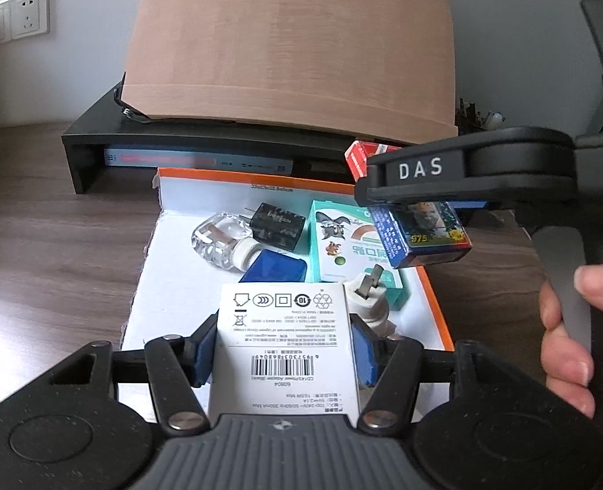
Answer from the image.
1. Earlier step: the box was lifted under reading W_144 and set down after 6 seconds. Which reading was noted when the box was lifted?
W_144
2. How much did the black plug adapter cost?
Can't tell from the photo
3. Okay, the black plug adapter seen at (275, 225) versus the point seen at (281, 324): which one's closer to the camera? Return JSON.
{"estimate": "point seen at (281, 324)"}
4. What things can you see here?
Gripper, hand, open box, small boxes, plugs, clear faceted object, cardboard, black stand, table, wall outlet
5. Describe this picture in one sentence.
A gripper marked DAS is held over an open white box with orange edges on a wooden table, with small boxes, plugs and a clear glass-like object inside or near the box.
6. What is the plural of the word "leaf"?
Leaves
